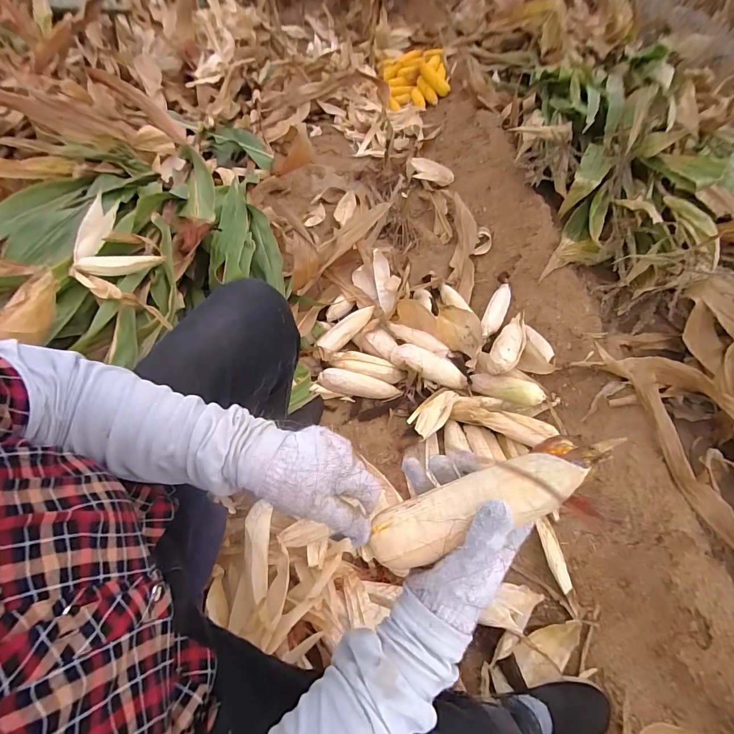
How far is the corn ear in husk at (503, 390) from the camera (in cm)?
94.7
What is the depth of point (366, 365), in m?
1.020
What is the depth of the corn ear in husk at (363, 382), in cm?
101.6
